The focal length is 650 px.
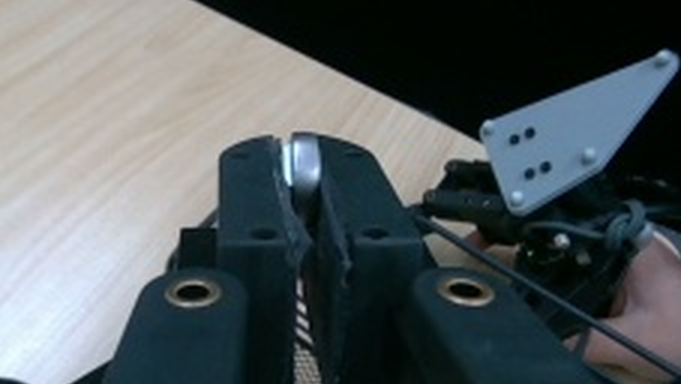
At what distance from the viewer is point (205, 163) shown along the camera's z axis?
1.392ft

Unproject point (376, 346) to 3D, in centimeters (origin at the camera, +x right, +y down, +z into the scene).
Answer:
(0.5, 2.1, 9.0)

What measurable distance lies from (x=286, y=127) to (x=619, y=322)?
246 millimetres

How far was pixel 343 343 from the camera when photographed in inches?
3.51

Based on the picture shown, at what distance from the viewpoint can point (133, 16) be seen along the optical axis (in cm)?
51.0

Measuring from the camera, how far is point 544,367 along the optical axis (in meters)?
0.067

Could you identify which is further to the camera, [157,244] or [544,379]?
[157,244]

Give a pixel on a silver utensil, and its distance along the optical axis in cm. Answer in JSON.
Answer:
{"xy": [304, 163], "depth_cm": 11.0}

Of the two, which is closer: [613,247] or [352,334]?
[352,334]

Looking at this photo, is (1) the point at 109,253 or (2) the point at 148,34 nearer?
(1) the point at 109,253

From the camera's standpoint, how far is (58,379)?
0.988 feet

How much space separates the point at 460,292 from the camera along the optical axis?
0.082m

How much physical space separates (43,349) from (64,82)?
21.0 centimetres

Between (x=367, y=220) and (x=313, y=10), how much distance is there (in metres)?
1.028

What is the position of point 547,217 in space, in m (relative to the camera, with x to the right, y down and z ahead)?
(0.090, 0.012, 0.303)

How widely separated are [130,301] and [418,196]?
0.680 ft

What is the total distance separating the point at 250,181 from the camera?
100 millimetres

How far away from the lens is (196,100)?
462mm
